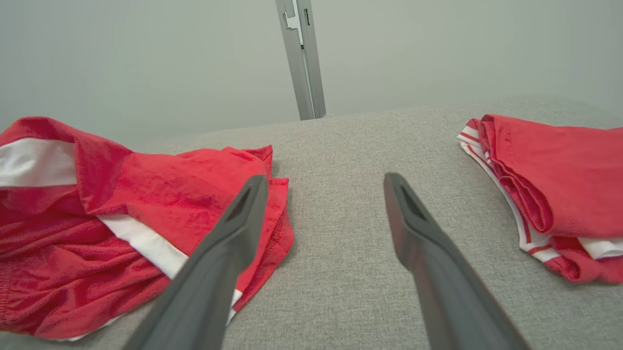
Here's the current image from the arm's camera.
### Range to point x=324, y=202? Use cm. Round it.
28 centimeters from the camera.

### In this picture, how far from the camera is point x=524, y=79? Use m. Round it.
Close to 0.63 meters.

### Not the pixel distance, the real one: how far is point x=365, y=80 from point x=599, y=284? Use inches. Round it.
About 23 inches.

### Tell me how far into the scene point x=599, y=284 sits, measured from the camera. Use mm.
184 millimeters, roughly.

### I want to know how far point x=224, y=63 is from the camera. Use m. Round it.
I'd say 0.67 meters.

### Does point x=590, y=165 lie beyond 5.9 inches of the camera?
yes

